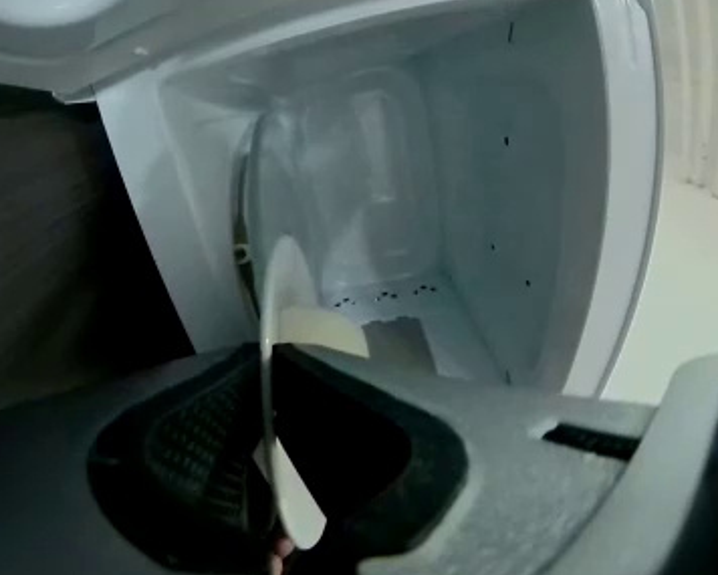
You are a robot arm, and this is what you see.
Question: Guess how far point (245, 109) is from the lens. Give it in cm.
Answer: 19.0 centimeters

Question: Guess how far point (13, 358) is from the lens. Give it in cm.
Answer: 6.3 centimeters

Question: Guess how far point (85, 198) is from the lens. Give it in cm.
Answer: 9.3 centimeters

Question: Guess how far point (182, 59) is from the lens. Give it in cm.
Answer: 7.3 centimeters

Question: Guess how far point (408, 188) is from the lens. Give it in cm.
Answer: 38.4 centimeters

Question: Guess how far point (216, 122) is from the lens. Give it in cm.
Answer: 14.1 centimeters

